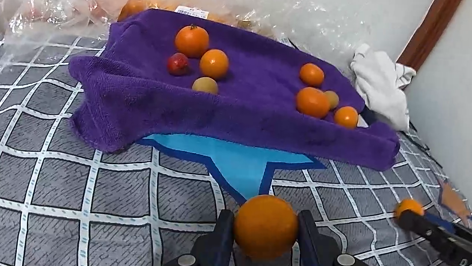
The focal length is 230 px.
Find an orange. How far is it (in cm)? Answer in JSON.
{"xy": [265, 226], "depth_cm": 10.4}
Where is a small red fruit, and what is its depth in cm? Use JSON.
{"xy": [178, 65], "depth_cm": 20.3}
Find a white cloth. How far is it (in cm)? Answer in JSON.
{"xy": [378, 77], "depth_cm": 40.0}
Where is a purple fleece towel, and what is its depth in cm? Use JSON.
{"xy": [134, 99], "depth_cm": 12.8}
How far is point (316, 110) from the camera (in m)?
0.256
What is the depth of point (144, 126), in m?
0.144
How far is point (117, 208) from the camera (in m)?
0.108
